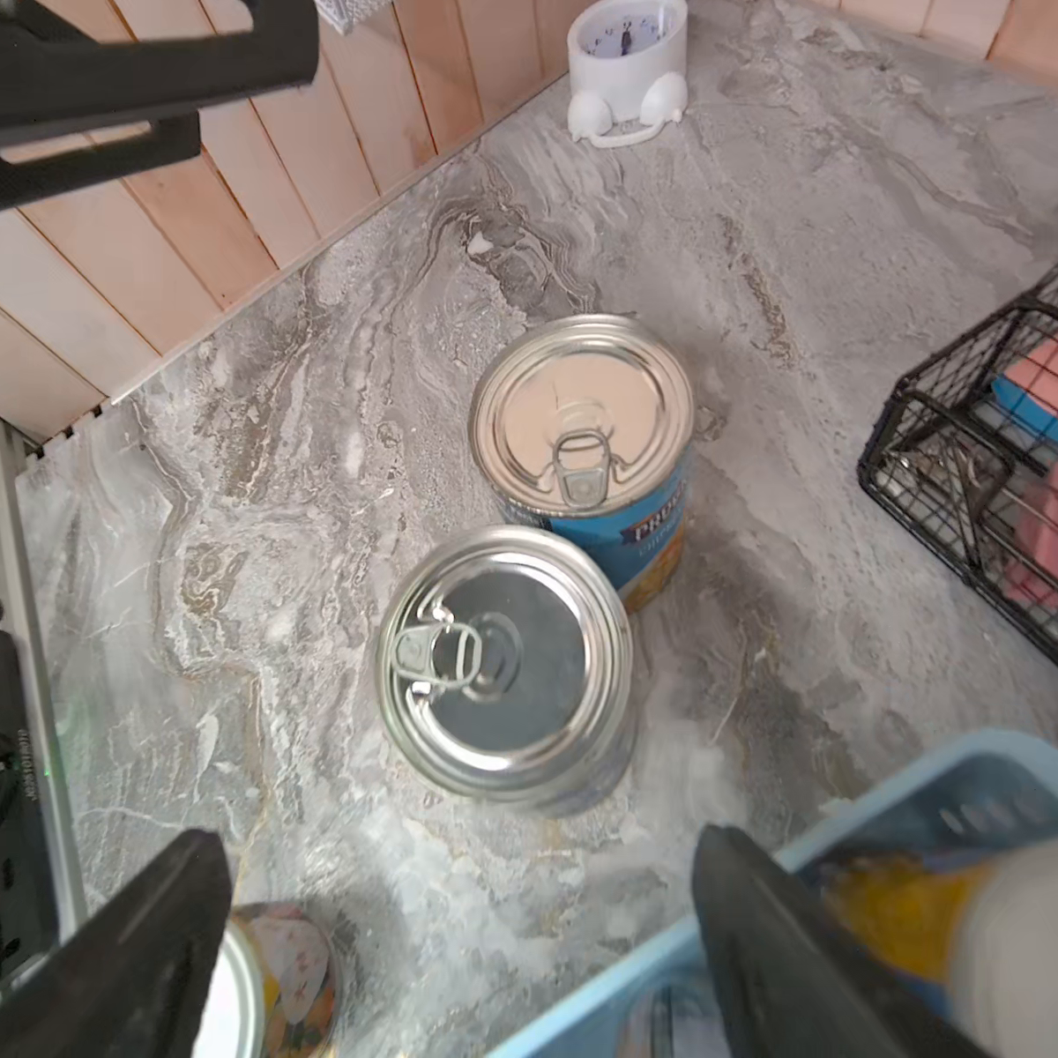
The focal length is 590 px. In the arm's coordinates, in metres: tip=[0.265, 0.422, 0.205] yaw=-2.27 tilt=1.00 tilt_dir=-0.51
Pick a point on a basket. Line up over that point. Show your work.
Basket: at (979, 487)
Spot straight below the gripper: (588, 870)
Gap right in the picture ≈ 0.194 m
Gap up in the picture ≈ 0.147 m
Picture right, in the arm's axes = (cos(yaw), sin(yaw)) = (cos(-2.27), sin(-2.27)) = (-0.644, -0.765)
Picture up, in the arm's axes = (-sin(yaw), cos(yaw)) = (0.765, -0.644)
Move = gap right · picture right + gap up · picture up = 0.194 · (-0.644, -0.765) + 0.147 · (0.765, -0.644) = (-0.012, -0.243) m
New position = tip + move = (0.265, 0.422) + (-0.012, -0.243) = (0.253, 0.179) m
Length of the move = √((-0.012)² + (-0.243)²) = 0.243 m
Lined up before moving (within 0.02 m)? 0.243 ≥ 0.02, so no
